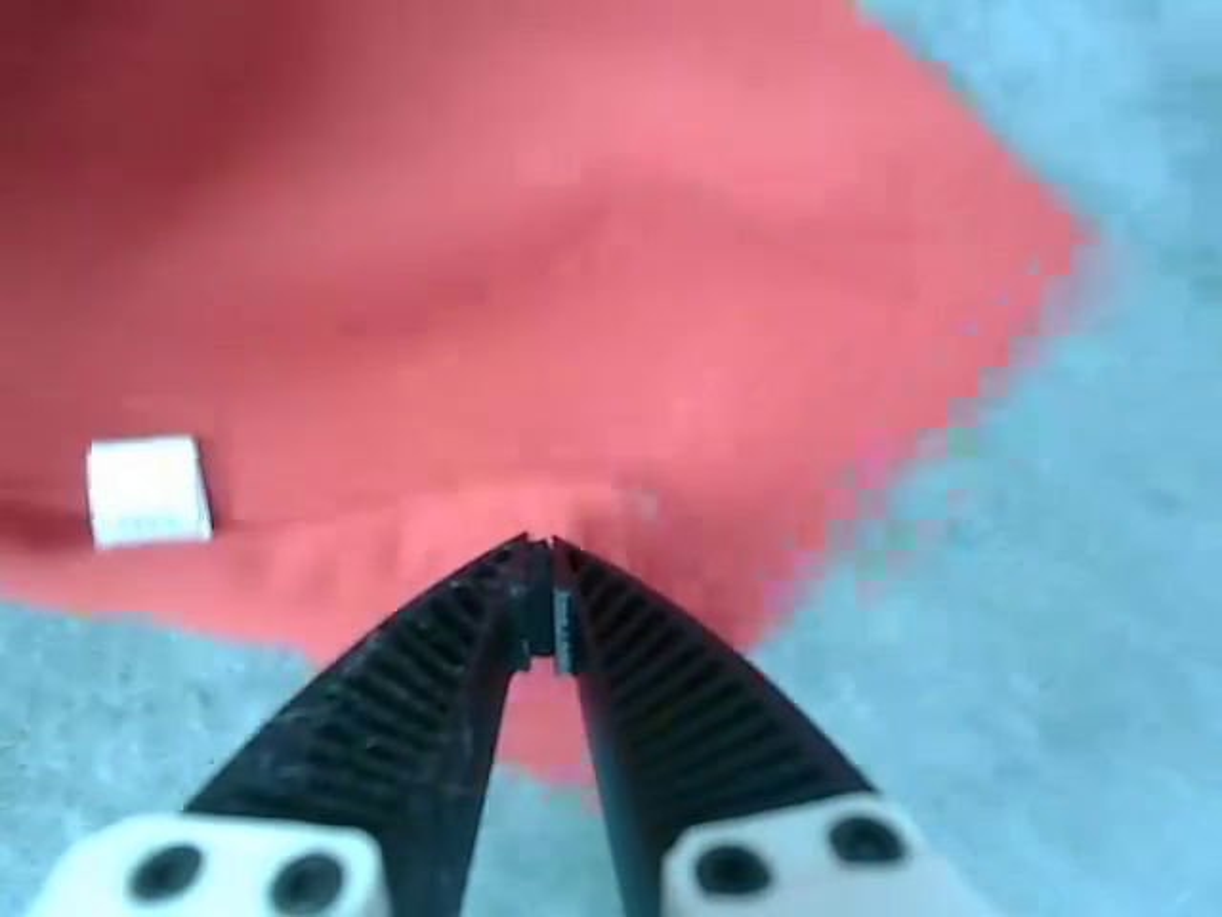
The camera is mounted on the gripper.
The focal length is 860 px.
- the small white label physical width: 2 centimetres
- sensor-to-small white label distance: 15 centimetres
